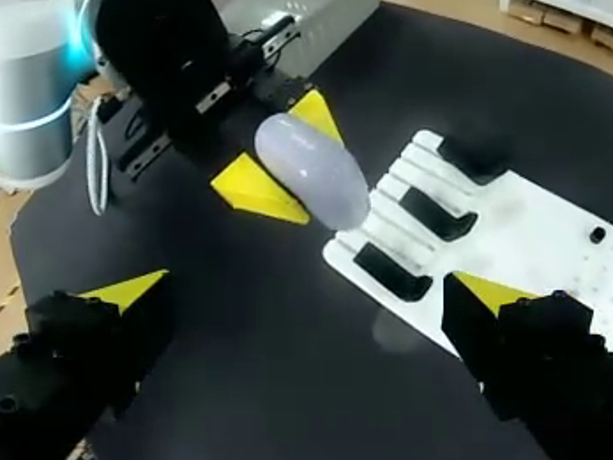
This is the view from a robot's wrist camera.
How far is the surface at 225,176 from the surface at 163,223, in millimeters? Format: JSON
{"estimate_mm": 268}
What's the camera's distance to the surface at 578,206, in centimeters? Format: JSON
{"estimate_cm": 26.4}
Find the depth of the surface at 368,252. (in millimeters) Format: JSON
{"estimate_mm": 287}
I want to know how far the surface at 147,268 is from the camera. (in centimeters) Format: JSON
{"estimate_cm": 38.6}
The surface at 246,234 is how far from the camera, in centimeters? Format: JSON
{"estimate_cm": 36.4}
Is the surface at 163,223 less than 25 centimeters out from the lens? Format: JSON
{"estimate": false}
